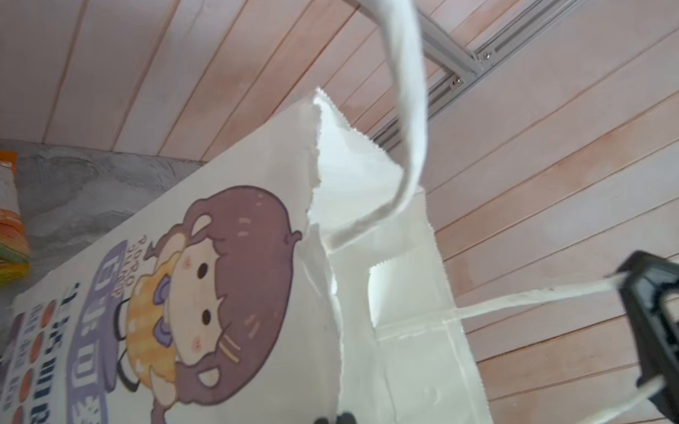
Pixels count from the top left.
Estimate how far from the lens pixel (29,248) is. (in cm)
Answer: Roughly 39.7 cm.
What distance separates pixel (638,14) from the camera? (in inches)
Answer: Roughly 21.4 in.
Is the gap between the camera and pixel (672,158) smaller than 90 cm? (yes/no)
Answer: Yes.
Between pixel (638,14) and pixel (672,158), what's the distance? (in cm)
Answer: Roughly 19.8 cm.
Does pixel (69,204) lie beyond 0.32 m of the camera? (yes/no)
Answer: Yes.
